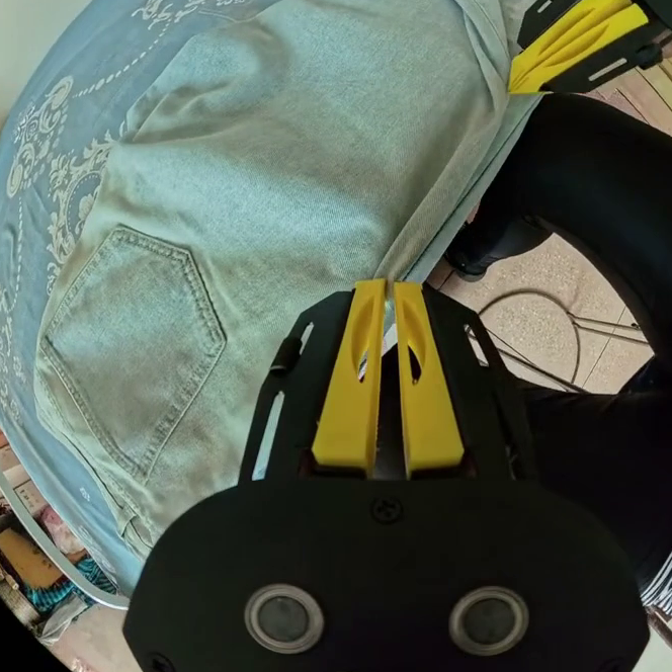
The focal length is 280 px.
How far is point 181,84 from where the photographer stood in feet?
0.573

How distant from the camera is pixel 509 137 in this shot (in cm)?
14.5

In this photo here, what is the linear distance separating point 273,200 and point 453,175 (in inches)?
4.81

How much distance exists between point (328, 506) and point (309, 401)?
3.1 centimetres

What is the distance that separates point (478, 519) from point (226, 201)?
218 millimetres

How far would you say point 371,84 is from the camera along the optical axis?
158mm

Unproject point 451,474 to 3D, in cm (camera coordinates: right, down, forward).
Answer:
(2.7, 3.5, 6.3)

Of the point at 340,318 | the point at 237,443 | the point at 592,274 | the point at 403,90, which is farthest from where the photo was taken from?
the point at 592,274

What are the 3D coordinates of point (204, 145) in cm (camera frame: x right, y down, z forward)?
(-10.8, -14.0, 17.7)

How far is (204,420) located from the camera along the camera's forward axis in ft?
0.701

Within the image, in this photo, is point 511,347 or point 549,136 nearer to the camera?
point 549,136

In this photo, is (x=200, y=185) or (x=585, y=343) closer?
(x=200, y=185)

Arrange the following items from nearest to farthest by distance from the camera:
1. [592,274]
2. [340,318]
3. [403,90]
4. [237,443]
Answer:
[340,318]
[403,90]
[237,443]
[592,274]

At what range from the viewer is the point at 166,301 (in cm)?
19.9

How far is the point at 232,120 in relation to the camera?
7.03 inches

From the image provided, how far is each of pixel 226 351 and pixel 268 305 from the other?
49 millimetres

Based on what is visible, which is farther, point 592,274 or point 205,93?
point 592,274

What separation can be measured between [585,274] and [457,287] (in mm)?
419

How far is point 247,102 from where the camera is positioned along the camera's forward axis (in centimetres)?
17.6

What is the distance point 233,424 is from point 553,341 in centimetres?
82.2

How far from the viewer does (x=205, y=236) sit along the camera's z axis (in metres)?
0.190

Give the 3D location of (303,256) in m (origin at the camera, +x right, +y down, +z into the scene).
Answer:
(-0.023, -0.052, 0.185)

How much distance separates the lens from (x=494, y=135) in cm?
14.4
